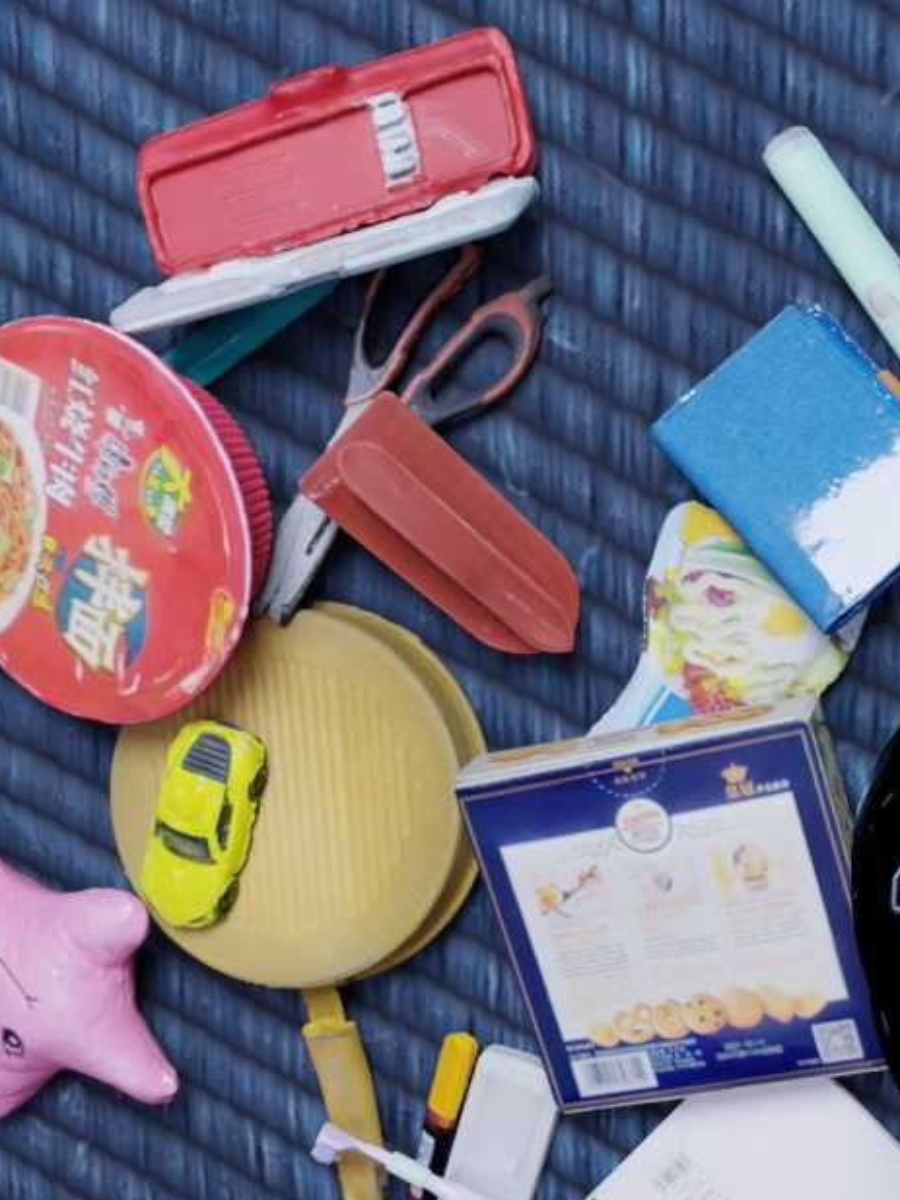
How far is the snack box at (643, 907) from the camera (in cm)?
86.1
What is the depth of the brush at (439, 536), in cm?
84.6
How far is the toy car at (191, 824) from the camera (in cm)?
87.7
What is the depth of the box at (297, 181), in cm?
84.4
